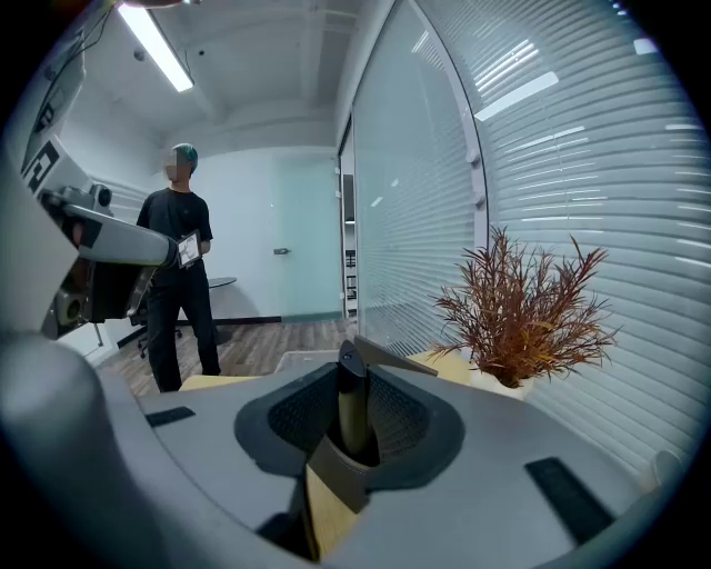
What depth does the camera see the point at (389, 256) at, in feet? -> 2.7
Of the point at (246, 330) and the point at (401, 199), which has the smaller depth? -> point at (401, 199)
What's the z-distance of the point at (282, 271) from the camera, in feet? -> 7.4
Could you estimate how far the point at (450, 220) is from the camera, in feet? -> 1.3
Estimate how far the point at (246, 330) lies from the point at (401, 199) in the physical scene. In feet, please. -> 8.2
